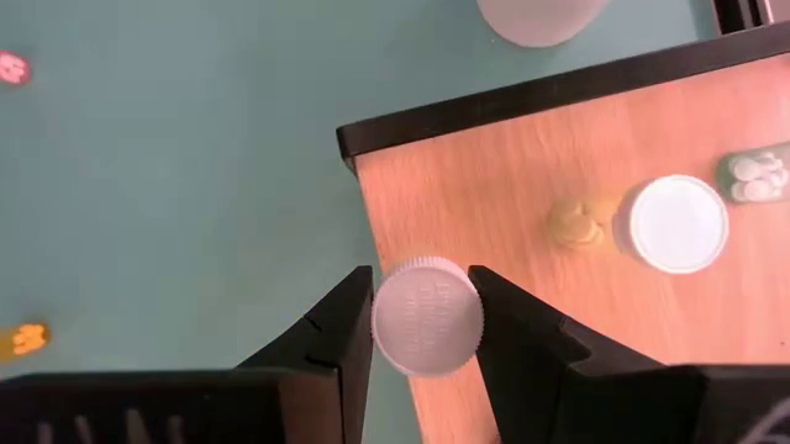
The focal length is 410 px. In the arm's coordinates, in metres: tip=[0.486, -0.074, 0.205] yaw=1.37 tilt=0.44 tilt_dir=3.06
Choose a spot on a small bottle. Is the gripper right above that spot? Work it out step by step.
Small bottle: at (425, 316)
Where the gripper would land: (430, 289)
Offset right in the image ≈ -0.001 m
Offset up in the image ≈ -0.004 m
Image right, in the arm's axes = (cos(yaw), sin(yaw)) = (cos(1.37), sin(1.37)) = (0.199, 0.980)
Image up, in the arm's axes = (-sin(yaw), cos(yaw)) = (-0.980, 0.199)
Move = offset right · image right + offset up · image up = -0.001 · (0.199, 0.980) + (-0.004) · (-0.980, 0.199) = (0.004, -0.002) m
Goal = tip + move = (0.486, -0.074) + (0.004, -0.002) = (0.490, -0.076) m
Distance to move = √(0.004² + (-0.002)²) = 0.004 m
Lined up (within 0.02 m)? 0.004 < 0.02, so yes
